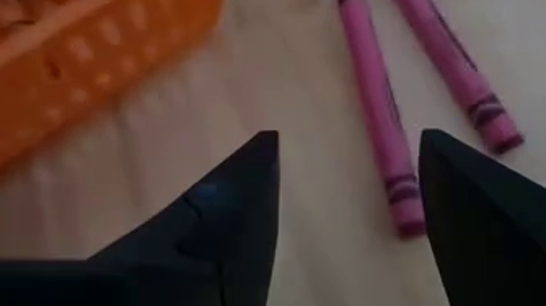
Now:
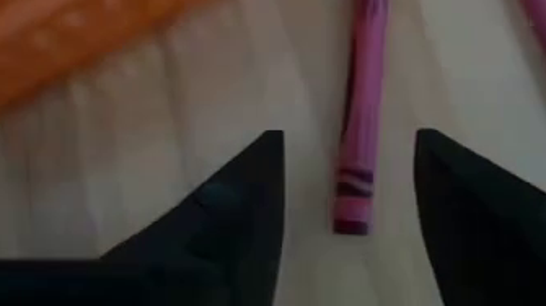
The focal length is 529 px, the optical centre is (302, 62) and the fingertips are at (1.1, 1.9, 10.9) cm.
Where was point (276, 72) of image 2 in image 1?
[225, 133]
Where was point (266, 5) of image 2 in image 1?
[211, 76]
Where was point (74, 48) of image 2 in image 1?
[31, 120]
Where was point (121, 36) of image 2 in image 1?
[79, 112]
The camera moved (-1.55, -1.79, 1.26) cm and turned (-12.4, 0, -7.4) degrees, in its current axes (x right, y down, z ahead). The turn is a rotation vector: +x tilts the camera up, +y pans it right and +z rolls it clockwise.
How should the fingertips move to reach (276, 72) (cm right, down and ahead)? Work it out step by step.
Same point in image 1: (225, 133)
Lens distortion: small
Corrected for the turn = (225, 133) rotated by (12.4, 0, 7.4) degrees = (224, 8)
Disparity in y = 8 - 72 = -64 px
Pixels from centre = 8 - 62 = -54 px
Depth = (focal length × move down - pixels from centre × move ahead) / disparity = (529 × (-1.79) - (-54) × 1.26) / (-64) = (-946.91 - (-68.04)) / (-64) = -878.87 / (-64) = 13.7 cm
Right of the camera = (x - centre x) × depth / focal length = (276 - 302) × 13.7 / 529 = -0.7 cm
Down from the camera = (y - centre y) × depth / focal length = (72 - 62) × 13.7 / 529 = 0.3 cm
Offset = (right, down, depth) - fingertips = (-0.7, 0.3, 13.7) - (1.1, 1.9, 10.9) = (-1.8, -1.6, 2.8) cm
Between the fingers? no
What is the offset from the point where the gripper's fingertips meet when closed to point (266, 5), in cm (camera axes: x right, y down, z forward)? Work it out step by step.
Same point in image 1: (211, 76)
Lens distortion: small
Corrected for the turn = (211, 76) rotated by (12.4, 0, 7.4) degrees = (216, -52)
Disparity in y = -52 - 5 = -57 px
Pixels from centre = -52 - 62 = -114 px
Depth = (focal length × move down - pixels from centre × move ahead) / disparity = (529 × (-1.79) - (-114) × 1.26) / (-57) = (-946.91 - (-143.64)) / (-57) = -803.27 / (-57) = 14.1 cm
Right of the camera = (x - centre x) × depth / focal length = (266 - 302) × 14.1 / 529 = -1.0 cm
Down from the camera = (y - centre y) × depth / focal length = (5 - 62) × 14.1 / 529 = -1.5 cm
Offset = (right, down, depth) - fingertips = (-1.0, -1.5, 14.1) - (1.1, 1.9, 10.9) = (-2.1, -3.4, 3.2) cm
Between the fingers? no
